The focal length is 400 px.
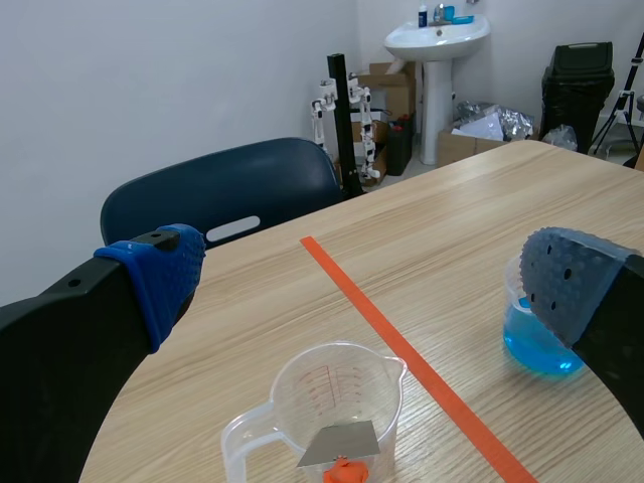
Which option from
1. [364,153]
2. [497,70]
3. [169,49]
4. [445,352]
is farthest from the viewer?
[497,70]

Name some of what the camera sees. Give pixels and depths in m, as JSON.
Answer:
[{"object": "white sink", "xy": [436, 30], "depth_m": 2.156}]

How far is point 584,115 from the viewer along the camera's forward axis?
216.0cm

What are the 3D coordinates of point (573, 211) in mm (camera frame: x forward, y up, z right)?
(573, 54, 362)

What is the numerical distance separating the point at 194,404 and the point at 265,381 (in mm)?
70

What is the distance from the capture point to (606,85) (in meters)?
2.059

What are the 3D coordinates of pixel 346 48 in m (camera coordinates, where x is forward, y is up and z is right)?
(2.205, 1.121, 0.119)

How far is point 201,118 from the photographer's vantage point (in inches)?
50.72

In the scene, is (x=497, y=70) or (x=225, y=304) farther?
(x=497, y=70)

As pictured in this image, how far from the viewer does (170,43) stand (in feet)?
3.719

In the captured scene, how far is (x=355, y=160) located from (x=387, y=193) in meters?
1.554

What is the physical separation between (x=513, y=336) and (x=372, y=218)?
0.306m

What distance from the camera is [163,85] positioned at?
44.54 inches

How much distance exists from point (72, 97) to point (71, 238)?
33.4 centimetres

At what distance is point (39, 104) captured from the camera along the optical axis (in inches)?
33.61

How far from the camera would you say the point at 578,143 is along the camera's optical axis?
2266 mm

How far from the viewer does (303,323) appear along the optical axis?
45.3 centimetres

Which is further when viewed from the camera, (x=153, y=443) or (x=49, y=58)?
(x=49, y=58)
